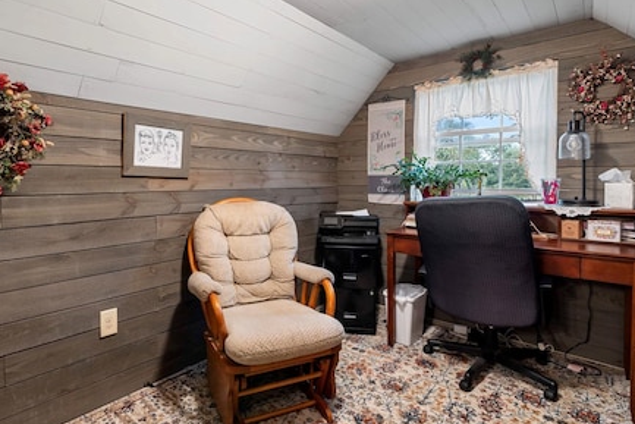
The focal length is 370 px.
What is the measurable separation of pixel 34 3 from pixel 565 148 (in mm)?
2845

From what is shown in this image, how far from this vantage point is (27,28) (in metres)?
1.28

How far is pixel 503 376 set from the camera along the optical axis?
2.28 meters

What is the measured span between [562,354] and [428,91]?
2.02 m

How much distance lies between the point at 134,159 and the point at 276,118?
1.14 metres

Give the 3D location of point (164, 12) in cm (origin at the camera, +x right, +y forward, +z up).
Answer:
(-71, 157, 93)

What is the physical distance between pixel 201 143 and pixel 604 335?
2729 mm

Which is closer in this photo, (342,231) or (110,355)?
(110,355)

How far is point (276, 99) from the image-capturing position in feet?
8.22

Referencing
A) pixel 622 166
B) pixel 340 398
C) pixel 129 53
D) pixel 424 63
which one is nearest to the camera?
pixel 129 53

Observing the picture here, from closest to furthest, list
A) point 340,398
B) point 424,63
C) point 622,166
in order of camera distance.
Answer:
1. point 340,398
2. point 622,166
3. point 424,63

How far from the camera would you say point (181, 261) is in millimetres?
2114

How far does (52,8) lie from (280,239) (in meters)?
1.58

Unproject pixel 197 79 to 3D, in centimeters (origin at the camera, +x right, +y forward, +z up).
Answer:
(-69, 197, 76)

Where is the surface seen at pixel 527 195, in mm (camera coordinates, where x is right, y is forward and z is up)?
(1426, 2691, 129)

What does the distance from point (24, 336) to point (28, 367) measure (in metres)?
0.14

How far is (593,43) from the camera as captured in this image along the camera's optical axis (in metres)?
2.37

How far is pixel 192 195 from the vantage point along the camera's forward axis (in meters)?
2.16

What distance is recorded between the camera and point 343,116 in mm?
3209

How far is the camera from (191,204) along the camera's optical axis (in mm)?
2154

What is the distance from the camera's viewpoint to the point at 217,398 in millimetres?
1764

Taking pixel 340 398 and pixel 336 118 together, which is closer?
pixel 340 398

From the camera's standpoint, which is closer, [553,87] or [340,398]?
[340,398]
